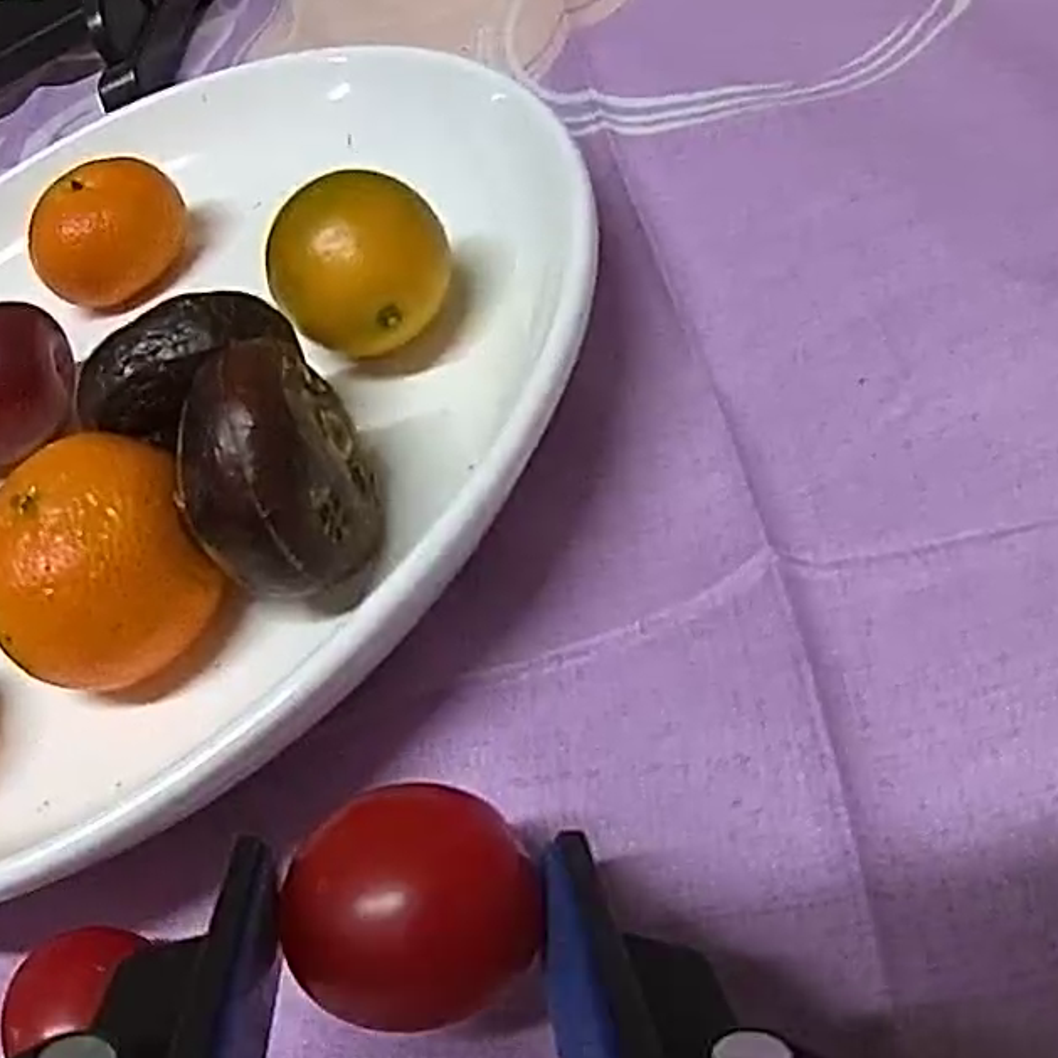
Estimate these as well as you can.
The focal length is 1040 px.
### Suppose two grippers wait at opposite side edges of the image. Which one, left or right, has the longer reach to the dark wrinkly fruit located at (276, 473)?
right

### To centre the dark wrinkly fruit located at (276, 473) in the next shot, should the wrist yaw right or left?
left

### Suppose a camera move to centre the white plate located at (79, 777) is too small. Which side of centre will the white plate located at (79, 777) still be on, left or right?
left

